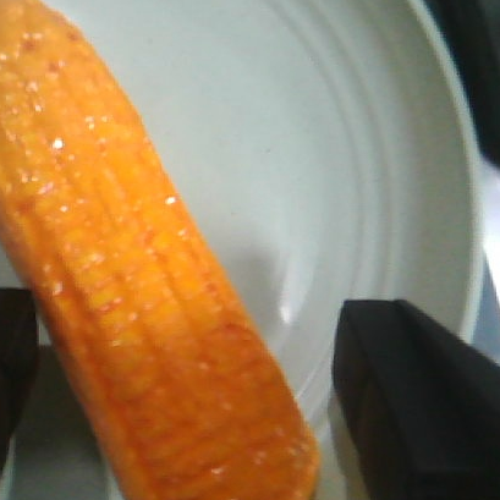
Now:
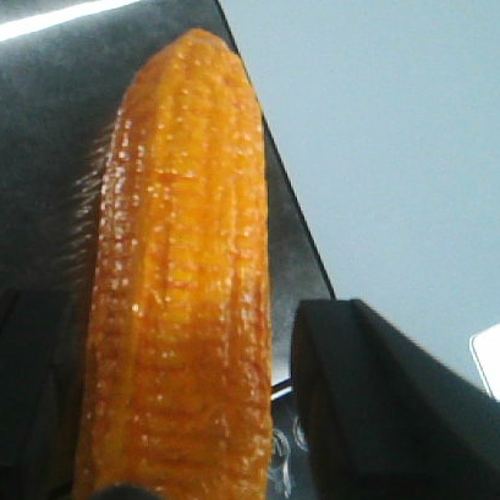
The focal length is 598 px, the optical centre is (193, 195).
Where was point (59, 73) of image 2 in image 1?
out of view
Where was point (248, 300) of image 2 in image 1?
moved
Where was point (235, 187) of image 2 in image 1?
moved
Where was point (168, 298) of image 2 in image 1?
moved
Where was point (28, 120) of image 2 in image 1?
out of view
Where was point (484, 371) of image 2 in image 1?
out of view
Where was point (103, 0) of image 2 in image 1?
out of view
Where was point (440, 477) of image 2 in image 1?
on the gripper
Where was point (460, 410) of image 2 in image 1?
on the gripper
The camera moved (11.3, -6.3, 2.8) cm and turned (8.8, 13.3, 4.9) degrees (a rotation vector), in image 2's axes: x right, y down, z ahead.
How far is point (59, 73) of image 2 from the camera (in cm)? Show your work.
In image 1: out of view, so can't triangulate
Depth ≈ 17.5 cm
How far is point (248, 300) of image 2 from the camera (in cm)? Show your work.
In image 1: it moved, so can't triangulate
Depth ≈ 13.3 cm
